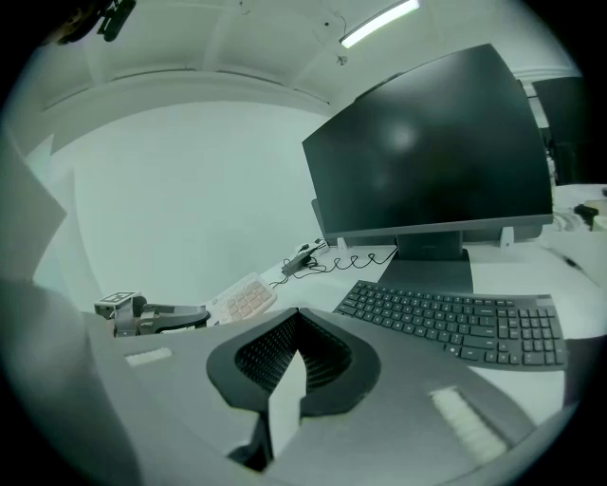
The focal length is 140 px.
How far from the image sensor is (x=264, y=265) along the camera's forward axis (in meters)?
1.20

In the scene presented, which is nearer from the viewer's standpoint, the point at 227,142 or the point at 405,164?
the point at 405,164

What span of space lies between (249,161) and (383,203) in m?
1.29

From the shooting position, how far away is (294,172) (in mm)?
1460

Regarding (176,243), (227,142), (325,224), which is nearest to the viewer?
(325,224)

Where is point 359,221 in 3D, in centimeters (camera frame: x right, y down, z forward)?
(13.2, -4.5, 32.1)

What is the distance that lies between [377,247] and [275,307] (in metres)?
0.40

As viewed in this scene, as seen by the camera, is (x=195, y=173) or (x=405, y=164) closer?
(x=405, y=164)

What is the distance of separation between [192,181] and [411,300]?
134.5 centimetres

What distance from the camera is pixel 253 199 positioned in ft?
3.86

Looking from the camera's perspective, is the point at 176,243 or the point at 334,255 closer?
the point at 334,255

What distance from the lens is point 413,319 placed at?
179mm

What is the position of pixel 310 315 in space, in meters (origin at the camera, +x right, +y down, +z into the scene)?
(0.005, 0.051, 0.091)

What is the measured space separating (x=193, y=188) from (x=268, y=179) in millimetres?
655

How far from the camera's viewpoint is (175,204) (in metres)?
0.80

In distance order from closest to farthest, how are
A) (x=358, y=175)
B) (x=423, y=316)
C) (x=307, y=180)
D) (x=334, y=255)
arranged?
1. (x=423, y=316)
2. (x=358, y=175)
3. (x=334, y=255)
4. (x=307, y=180)

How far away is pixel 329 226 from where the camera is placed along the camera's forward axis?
39.9cm

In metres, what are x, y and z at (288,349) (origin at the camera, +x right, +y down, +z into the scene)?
(-0.011, 0.079, 0.088)

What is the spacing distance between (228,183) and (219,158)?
0.24m

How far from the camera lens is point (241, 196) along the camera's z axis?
1112mm

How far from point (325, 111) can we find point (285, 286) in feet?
9.73

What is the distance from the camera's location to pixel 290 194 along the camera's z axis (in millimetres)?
1414

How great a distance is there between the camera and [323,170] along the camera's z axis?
353 millimetres
